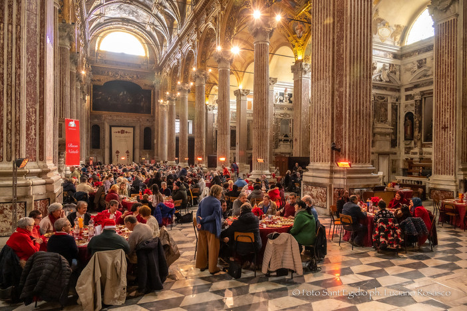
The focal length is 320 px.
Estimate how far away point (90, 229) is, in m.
4.645
